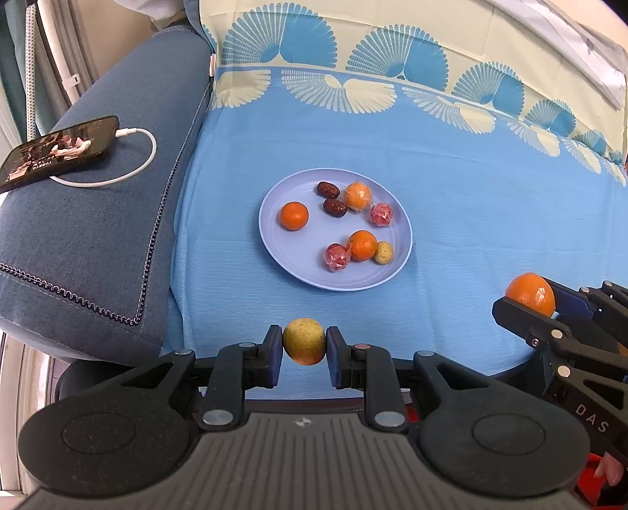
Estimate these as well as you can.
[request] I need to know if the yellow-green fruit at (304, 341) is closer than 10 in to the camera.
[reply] yes
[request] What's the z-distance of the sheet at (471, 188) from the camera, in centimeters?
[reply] about 45.5 cm
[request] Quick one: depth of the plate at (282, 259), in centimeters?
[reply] about 34.4 cm
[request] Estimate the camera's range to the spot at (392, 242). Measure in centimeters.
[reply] about 36.9 cm
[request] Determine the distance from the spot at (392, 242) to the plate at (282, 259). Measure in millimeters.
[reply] about 144 mm
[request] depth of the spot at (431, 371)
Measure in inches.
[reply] about 3.2 in
